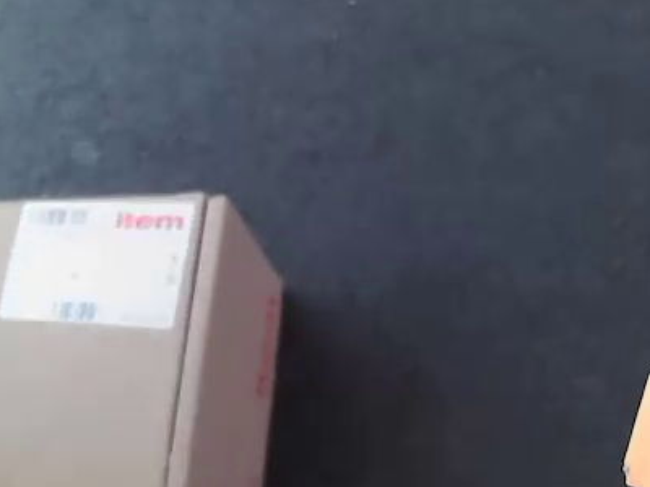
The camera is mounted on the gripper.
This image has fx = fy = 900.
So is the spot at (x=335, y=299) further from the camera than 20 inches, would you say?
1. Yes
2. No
2
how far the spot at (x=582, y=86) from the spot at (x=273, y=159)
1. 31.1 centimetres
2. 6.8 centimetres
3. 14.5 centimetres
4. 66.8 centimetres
3
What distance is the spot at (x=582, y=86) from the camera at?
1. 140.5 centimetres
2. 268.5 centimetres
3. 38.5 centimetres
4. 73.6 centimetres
3
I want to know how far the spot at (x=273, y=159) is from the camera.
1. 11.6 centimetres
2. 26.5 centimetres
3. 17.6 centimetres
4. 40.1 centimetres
4
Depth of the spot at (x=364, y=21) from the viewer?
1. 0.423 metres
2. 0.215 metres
1
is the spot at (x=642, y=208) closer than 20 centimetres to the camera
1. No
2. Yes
1
